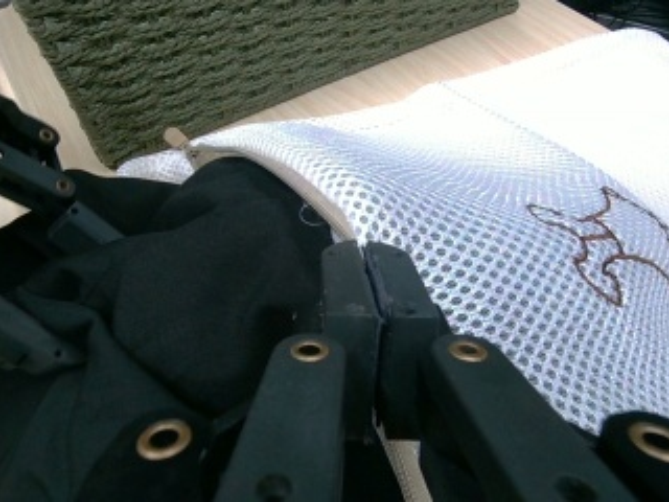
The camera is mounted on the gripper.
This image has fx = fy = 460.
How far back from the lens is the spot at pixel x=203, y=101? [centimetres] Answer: around 29.0 cm
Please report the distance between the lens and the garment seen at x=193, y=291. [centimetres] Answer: around 16.0 cm
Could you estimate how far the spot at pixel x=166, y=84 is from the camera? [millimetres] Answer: around 267 mm
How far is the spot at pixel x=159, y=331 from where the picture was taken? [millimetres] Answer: around 153 mm
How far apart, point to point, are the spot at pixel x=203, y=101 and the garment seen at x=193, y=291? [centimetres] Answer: around 17.5 cm
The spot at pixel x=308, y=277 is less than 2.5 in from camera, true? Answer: no
